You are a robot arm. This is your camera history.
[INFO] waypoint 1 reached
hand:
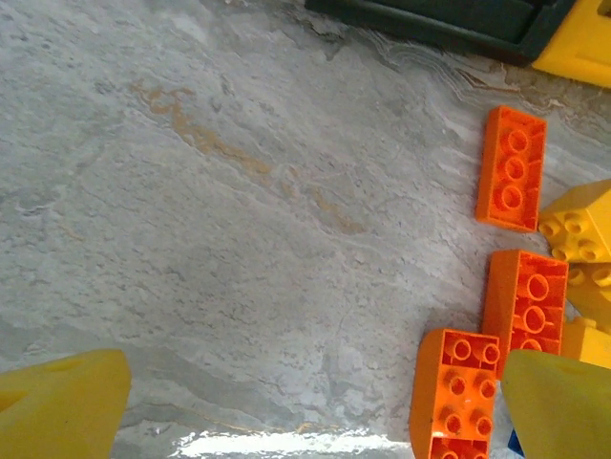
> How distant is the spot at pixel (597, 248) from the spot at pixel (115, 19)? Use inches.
Roughly 10.1 inches.
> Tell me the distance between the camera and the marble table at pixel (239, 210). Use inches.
Roughly 6.7 inches.
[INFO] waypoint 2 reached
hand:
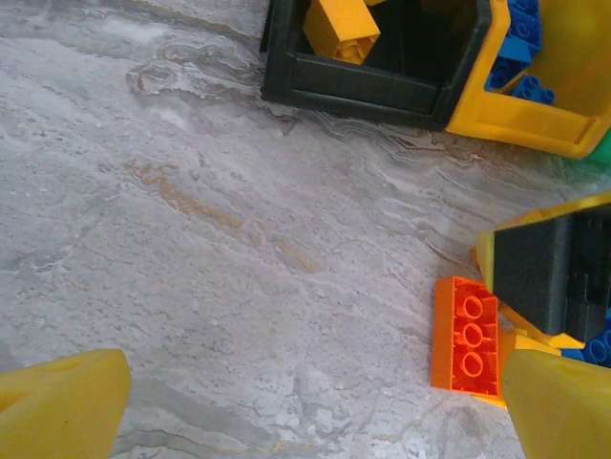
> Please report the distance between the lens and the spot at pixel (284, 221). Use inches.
Roughly 8.8 inches.
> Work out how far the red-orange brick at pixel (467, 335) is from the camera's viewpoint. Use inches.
Roughly 8.6 inches.
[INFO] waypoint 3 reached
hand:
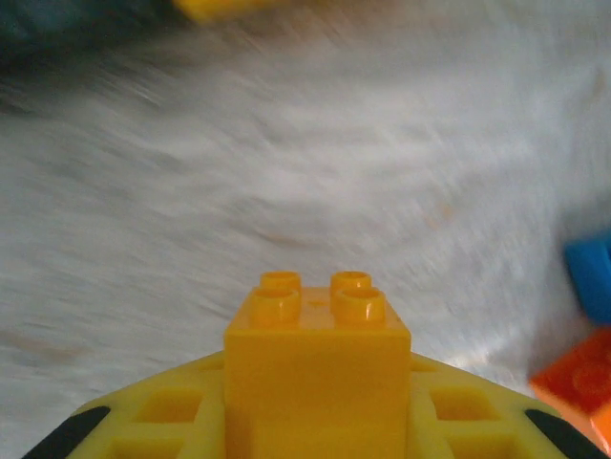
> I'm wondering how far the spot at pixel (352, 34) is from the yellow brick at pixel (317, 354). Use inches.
Roughly 5.2 inches.
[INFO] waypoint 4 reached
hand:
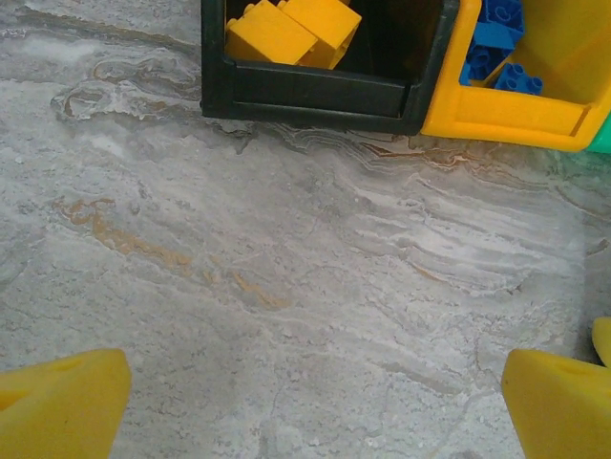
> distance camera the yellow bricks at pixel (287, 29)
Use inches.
Roughly 8.1 inches.
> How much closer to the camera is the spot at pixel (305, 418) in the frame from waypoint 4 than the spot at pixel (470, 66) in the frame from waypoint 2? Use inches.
1.6 inches.
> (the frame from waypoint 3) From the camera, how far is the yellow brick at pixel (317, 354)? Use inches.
Roughly 2.2 inches.
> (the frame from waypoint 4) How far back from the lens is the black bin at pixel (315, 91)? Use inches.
Roughly 7.5 inches.
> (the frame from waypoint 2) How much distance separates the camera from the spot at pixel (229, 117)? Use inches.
Roughly 9.2 inches.
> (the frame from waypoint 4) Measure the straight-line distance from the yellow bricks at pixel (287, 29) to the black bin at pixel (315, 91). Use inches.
Roughly 1.7 inches.
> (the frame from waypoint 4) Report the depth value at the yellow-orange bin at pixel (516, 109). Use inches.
Roughly 8.6 inches.
